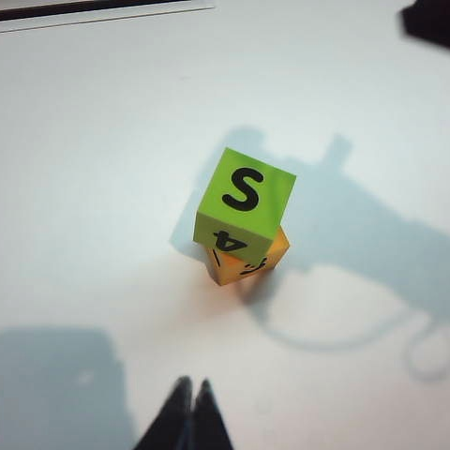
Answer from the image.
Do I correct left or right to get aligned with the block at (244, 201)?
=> right
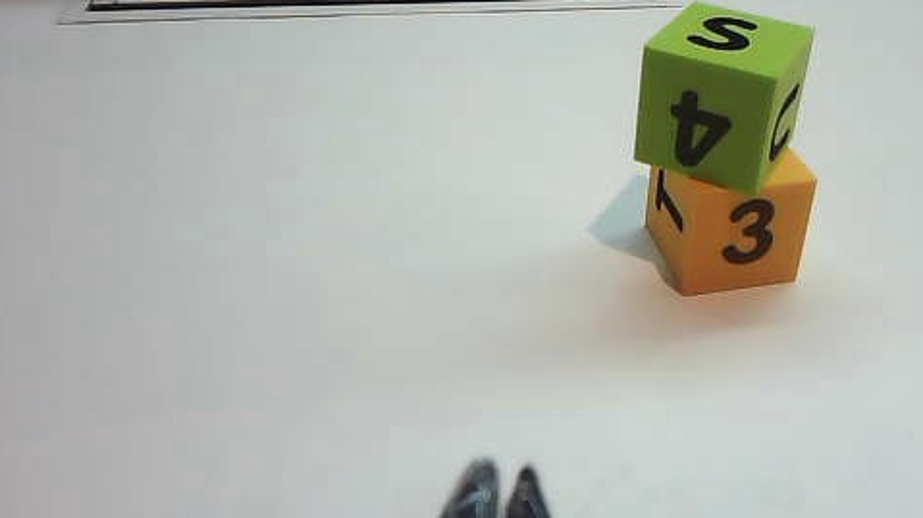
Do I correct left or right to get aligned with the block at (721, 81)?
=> right
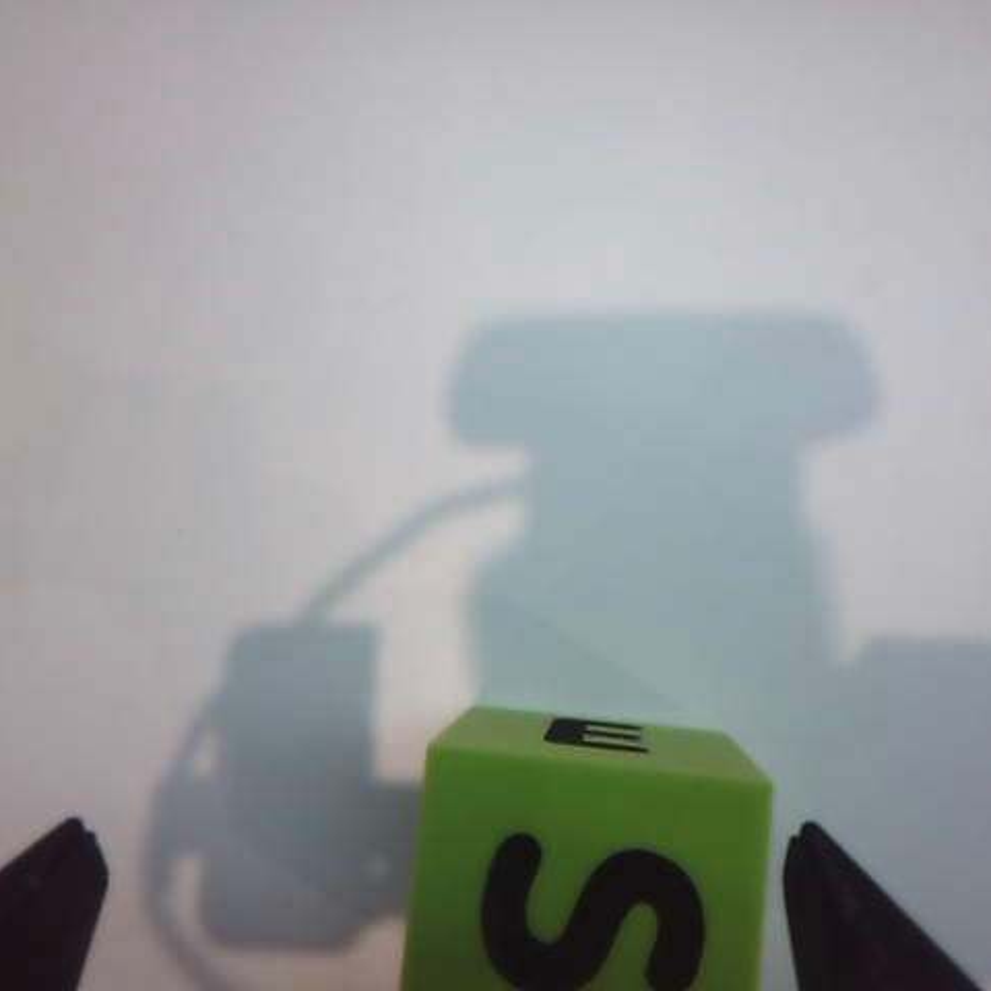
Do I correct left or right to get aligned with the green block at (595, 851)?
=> right
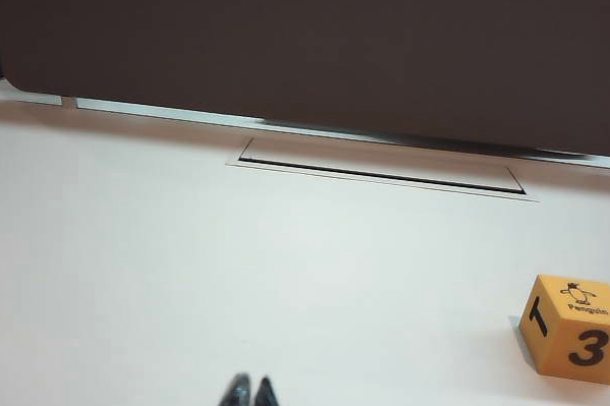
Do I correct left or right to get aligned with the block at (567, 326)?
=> right
